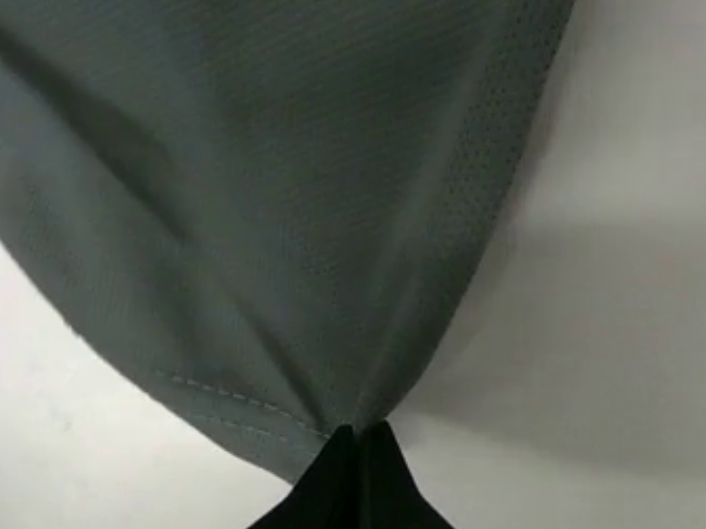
- is the camera less than 90 millimeters away from the spot at (15,74)
(A) No
(B) Yes
- A
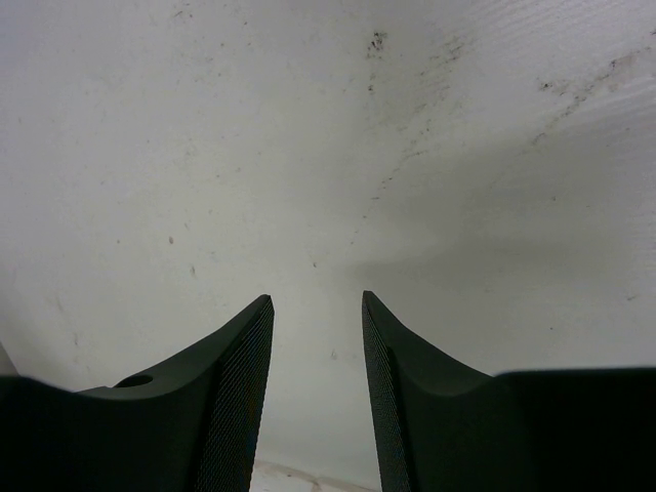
- is the camera less than 200 millimeters away from the spot at (361,399)
(A) No
(B) Yes
- A
